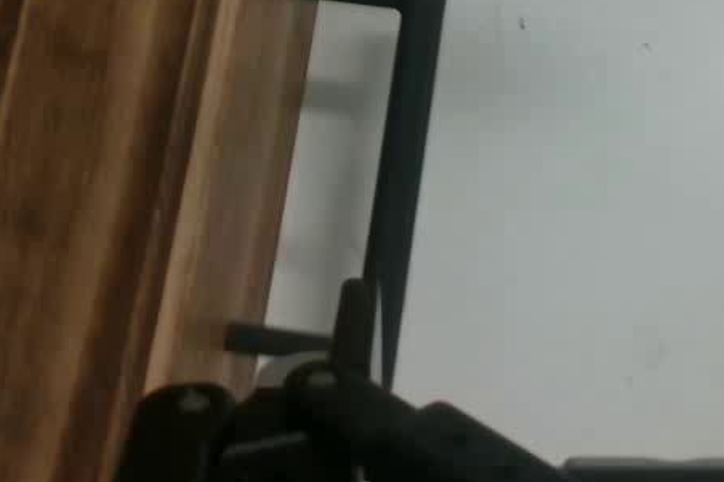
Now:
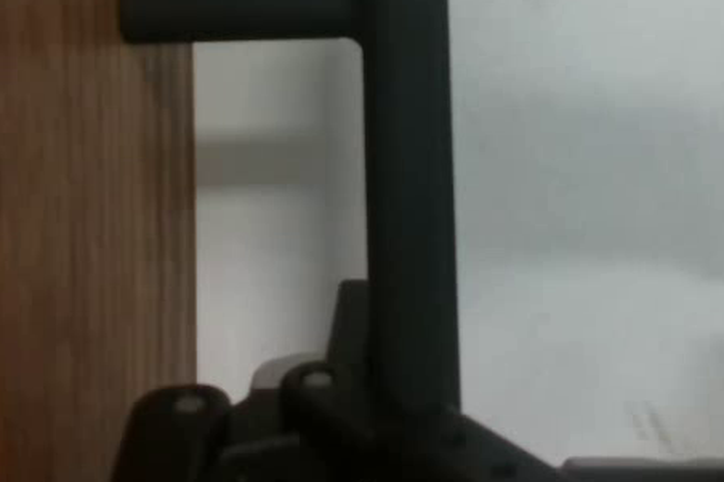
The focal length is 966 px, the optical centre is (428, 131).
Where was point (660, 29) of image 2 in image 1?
out of view
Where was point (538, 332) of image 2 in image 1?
out of view
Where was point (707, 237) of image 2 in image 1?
out of view
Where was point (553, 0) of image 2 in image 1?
out of view
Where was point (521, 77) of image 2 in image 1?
out of view
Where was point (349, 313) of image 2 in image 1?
on the gripper
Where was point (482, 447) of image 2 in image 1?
on the gripper
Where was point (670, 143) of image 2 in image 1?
out of view
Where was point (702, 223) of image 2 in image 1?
out of view
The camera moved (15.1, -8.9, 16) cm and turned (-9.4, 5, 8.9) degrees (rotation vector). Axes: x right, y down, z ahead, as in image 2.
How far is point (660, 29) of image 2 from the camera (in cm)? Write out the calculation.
Match in image 1: out of view, so can't triangulate
Depth by eye ~ 24.4 cm
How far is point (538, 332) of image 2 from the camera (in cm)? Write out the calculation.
Match in image 1: out of view, so can't triangulate
Depth by eye ~ 23.8 cm
